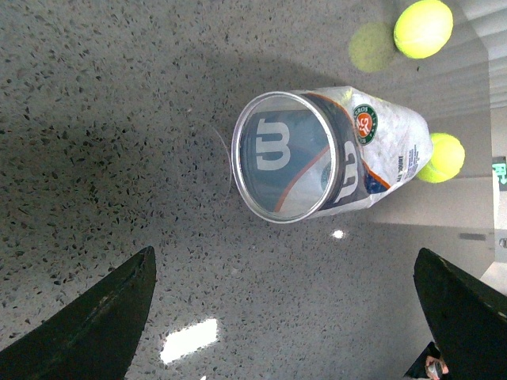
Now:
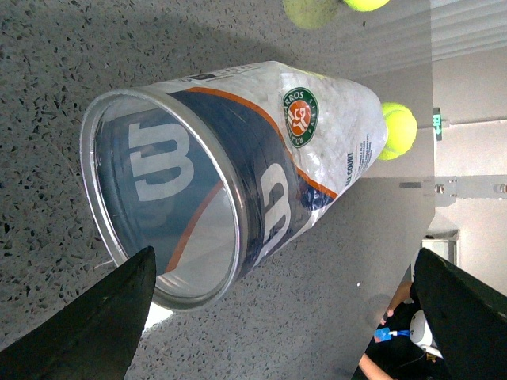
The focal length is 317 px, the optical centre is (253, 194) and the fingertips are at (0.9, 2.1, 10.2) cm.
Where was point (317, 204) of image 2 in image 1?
[374, 190]
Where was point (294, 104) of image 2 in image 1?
[360, 115]
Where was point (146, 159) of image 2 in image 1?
[264, 143]
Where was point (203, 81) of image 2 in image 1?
[312, 91]
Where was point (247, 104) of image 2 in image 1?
[338, 105]
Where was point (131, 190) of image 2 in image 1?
[254, 161]
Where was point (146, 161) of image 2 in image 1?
[264, 144]
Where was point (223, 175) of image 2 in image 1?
[328, 139]
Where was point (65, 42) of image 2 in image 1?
[230, 71]
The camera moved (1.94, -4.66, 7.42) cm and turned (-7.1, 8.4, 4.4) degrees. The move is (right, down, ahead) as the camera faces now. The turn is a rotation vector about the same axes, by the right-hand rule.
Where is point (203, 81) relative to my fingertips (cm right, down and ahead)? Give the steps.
In image 1: (312, 91)
Lens distortion: small
Corrected for the turn = (312, 91) rotated by (7.1, -8.4, -4.4) degrees = (257, 45)
Parallax in x = 257 - 203 = 54 px
Pixels from centre = 257 - 253 = 4 px
Depth = (focal length × move right - pixels from centre × move ahead) / parallax = (317 × 1.94 - 4 × 7.42) / 54 = (614.98 - 29.68) / 54 = 585.3 / 54 = 10.8 cm
Right of the camera = (x - centre x) × depth / focal length = (203 - 253) × 10.8 / 317 = -1.7 cm
Down from the camera = (y - centre y) × depth / focal length = (81 - 194) × 10.8 / 317 = -3.8 cm
Offset = (right, down, depth) - fingertips = (-1.7, -3.8, 10.8) - (0.9, 2.1, 10.2) = (-2.6, -5.9, 0.6) cm
Between the fingers? no
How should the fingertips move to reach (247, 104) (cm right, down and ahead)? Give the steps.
In image 1: (338, 105)
Lens distortion: small
Corrected for the turn = (338, 105) rotated by (7.1, -8.4, -4.4) degrees = (284, 59)
Parallax in y = 59 - 104 = -45 px
Pixels from centre = 59 - 194 = -135 px
Depth = (focal length × move down - pixels from centre × move ahead) / parallax = (317 × (-4.66) - (-135) × 7.42) / (-45) = (-1477.22 - (-1001.7)) / (-45) = -475.52 / (-45) = 10.6 cm
Right of the camera = (x - centre x) × depth / focal length = (247 - 253) × 10.6 / 317 = -0.2 cm
Down from the camera = (y - centre y) × depth / focal length = (104 - 194) × 10.6 / 317 = -3.0 cm
Offset = (right, down, depth) - fingertips = (-0.2, -3.0, 10.6) - (0.9, 2.1, 10.2) = (-1.1, -5.1, 0.4) cm
Between the fingers? no
